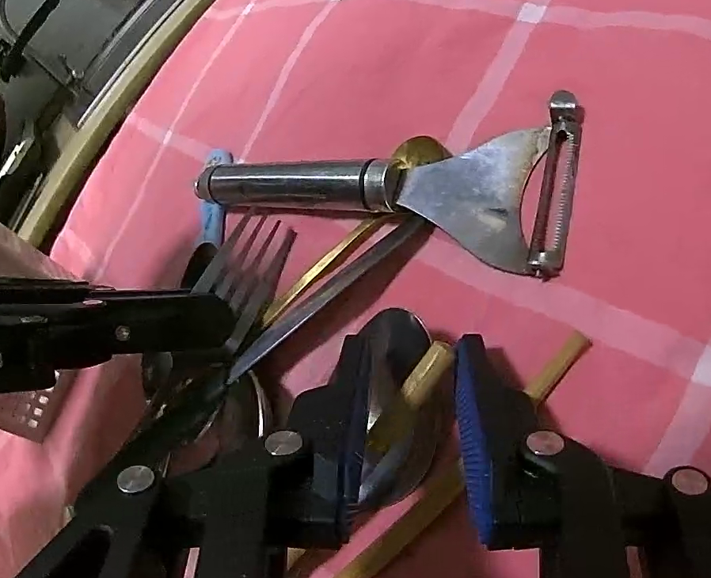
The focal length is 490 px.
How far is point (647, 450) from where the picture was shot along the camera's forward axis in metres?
0.090

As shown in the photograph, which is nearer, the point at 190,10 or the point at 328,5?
the point at 328,5

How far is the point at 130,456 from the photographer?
15.7 centimetres

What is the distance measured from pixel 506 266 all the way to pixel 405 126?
0.239 feet

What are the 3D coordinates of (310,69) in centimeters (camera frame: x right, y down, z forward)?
(-2.3, -10.2, 21.1)

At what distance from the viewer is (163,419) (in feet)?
0.539

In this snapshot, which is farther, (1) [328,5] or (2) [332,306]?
(1) [328,5]

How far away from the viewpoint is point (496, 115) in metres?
0.151

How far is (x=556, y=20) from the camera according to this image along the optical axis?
147mm

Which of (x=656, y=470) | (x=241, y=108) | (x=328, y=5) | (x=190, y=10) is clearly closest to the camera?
(x=656, y=470)

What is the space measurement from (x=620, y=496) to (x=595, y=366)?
0.143 feet

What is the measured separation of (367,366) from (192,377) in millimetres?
91

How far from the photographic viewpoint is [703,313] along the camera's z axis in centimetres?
9.2

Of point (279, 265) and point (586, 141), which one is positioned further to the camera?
point (279, 265)

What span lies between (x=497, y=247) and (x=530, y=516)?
0.083 metres

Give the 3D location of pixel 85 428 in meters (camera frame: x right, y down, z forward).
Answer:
(-0.146, 0.079, 0.227)

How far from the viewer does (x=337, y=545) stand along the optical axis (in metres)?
0.069

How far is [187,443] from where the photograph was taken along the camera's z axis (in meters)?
0.159

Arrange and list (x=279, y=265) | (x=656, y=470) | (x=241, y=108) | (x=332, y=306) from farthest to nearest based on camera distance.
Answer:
(x=241, y=108), (x=279, y=265), (x=332, y=306), (x=656, y=470)

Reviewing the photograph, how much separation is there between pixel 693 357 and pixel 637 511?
0.151 ft

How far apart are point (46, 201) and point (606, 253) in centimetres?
57.8

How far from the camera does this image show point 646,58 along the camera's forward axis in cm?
12.1

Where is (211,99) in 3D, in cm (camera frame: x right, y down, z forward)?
(-9.0, -11.2, 27.2)
